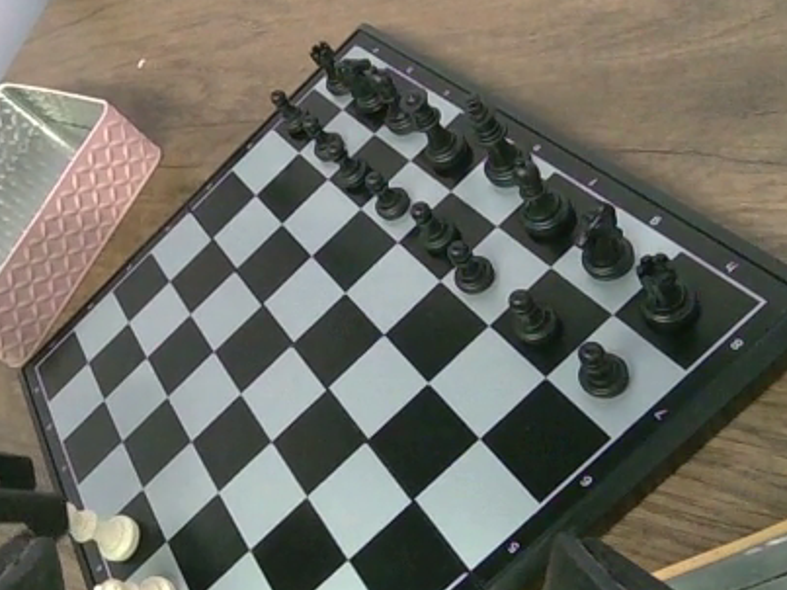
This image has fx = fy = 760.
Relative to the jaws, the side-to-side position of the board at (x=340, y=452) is 0.015 m right.
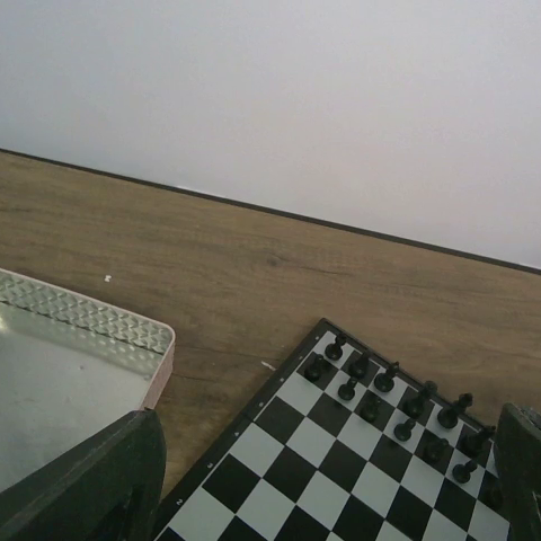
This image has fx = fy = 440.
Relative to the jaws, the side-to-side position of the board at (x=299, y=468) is 0.023 m left.
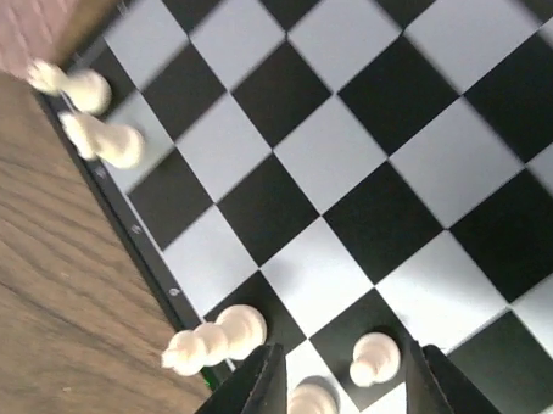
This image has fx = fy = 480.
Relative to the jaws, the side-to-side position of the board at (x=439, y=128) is 0.032 m right.
